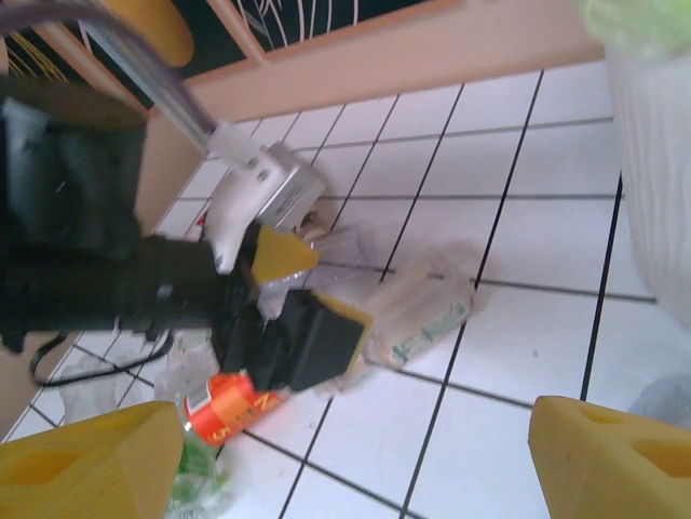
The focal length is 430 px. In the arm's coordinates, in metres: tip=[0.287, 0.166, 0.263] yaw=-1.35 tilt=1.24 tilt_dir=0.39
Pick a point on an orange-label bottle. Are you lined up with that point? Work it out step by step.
Orange-label bottle: at (227, 406)
Going straight down, the gripper lands: below the picture
Error right in the picture ≈ -0.223 m
Error up in the picture ≈ 0.124 m
Picture right, in the arm's axes = (cos(yaw), sin(yaw)) = (cos(-1.35), sin(-1.35)) = (0.219, -0.976)
Picture up, in the arm's axes = (-sin(yaw), cos(yaw)) = (0.976, 0.219)
Move = error right * picture right + error up * picture up = -0.223 * (0.219, -0.976) + 0.124 * (0.976, 0.219) = (0.072, 0.245) m
New position = tip + move = (0.287, 0.166) + (0.072, 0.245) = (0.359, 0.411) m
Distance to move = sqrt(0.072^2 + 0.245^2) = 0.255 m
Lined up (within 0.02 m)? 0.255 >= 0.02, so no
